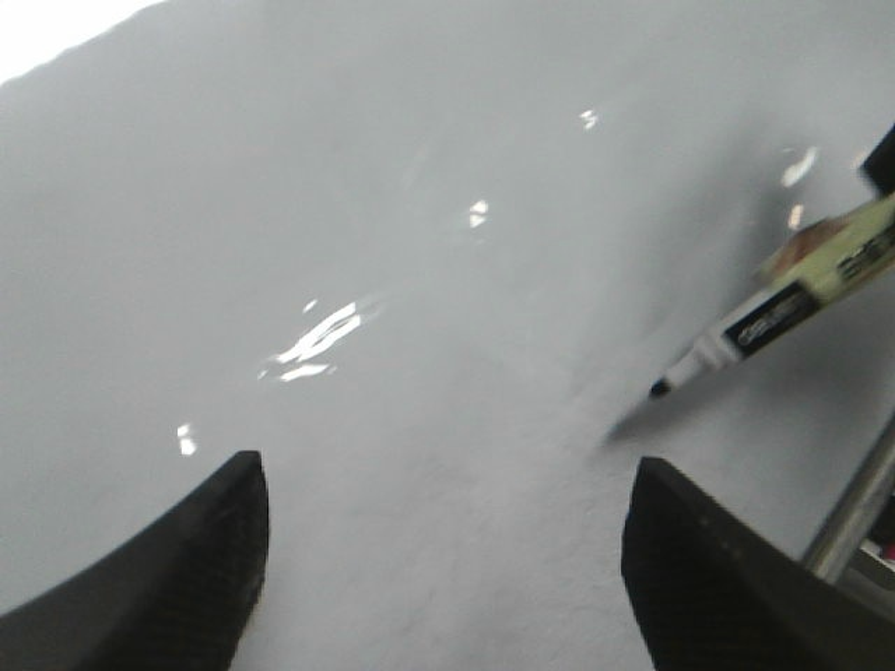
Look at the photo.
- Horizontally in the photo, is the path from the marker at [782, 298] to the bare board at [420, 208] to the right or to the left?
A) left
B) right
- A
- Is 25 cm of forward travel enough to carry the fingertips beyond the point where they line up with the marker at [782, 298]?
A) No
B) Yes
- B
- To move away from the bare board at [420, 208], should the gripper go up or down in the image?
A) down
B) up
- A
